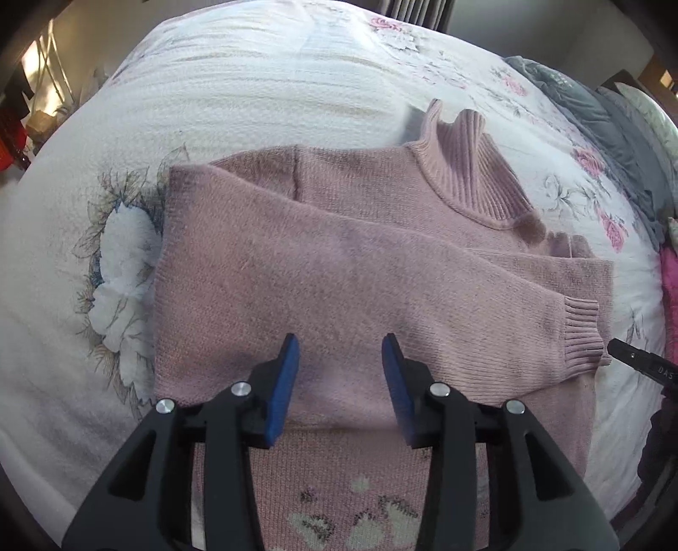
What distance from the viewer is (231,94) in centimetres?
19.7

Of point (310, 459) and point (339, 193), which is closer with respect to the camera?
point (310, 459)

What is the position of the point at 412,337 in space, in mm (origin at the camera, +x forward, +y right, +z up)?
(142, 41, -34)

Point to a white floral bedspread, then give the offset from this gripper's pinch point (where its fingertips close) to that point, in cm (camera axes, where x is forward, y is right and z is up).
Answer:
[237, 85], offset (7.4, -11.0, 24.1)

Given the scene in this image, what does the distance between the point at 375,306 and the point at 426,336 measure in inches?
1.41

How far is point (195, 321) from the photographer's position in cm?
11.9

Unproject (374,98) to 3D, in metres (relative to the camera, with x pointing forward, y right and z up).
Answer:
(0.236, 0.037, 0.198)

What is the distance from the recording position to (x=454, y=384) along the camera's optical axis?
13.9cm

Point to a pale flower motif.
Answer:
(360, 517)

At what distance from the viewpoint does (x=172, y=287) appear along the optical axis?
0.387ft

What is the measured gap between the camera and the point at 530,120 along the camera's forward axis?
0.357 m

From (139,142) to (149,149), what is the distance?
0.067 ft

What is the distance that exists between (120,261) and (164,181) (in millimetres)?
68

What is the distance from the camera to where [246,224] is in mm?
138

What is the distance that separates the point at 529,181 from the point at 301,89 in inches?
11.87

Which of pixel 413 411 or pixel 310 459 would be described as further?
pixel 310 459

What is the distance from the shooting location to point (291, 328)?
0.133m

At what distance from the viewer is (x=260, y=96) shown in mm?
203

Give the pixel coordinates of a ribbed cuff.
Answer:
[581, 334]

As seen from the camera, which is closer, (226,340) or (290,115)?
(226,340)
